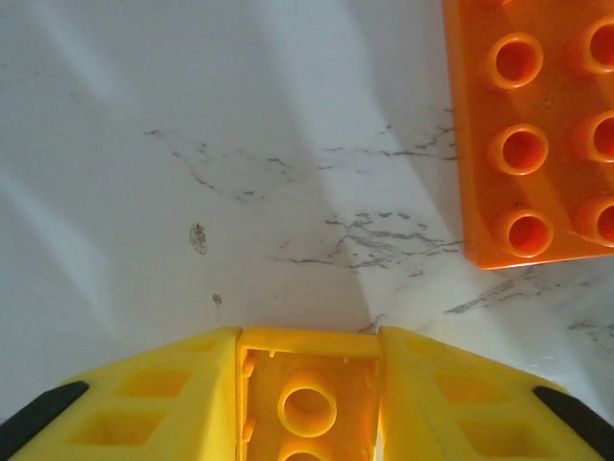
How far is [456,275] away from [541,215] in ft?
0.08

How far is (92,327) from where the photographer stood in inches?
3.91

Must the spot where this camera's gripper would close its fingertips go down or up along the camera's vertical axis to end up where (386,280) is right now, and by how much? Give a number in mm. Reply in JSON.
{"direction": "up", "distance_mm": 17}

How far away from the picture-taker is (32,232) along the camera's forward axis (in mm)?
97

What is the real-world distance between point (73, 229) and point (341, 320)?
7.2 centimetres

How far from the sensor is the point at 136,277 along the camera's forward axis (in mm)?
96

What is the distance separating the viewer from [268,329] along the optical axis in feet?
0.29

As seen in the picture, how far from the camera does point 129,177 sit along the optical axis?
9.2 cm

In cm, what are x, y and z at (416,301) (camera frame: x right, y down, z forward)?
(2.7, 1.7, 9.0)

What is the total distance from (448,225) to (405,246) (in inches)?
0.43

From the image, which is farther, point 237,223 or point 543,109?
point 237,223

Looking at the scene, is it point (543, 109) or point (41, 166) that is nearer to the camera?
point (543, 109)

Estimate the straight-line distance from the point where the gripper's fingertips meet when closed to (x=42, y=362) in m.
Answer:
0.07

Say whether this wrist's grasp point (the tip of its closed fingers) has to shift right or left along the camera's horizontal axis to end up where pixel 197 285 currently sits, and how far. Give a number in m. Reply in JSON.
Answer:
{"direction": "left", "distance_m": 0.028}

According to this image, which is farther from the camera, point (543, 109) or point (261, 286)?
point (261, 286)

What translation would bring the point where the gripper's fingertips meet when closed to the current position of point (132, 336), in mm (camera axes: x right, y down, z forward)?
(-47, -1, 3)

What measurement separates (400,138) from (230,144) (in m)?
0.04

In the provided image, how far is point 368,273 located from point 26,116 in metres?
0.09

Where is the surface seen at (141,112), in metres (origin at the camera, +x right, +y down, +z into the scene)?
(-0.039, -0.028, 0.089)

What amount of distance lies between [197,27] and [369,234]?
62 mm

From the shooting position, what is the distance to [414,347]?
0.08 meters

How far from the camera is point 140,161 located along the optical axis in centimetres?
9.1

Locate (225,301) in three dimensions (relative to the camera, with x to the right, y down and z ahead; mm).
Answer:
(-20, 18, 95)

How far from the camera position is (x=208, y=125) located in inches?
3.47

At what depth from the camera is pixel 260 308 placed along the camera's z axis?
0.308 feet
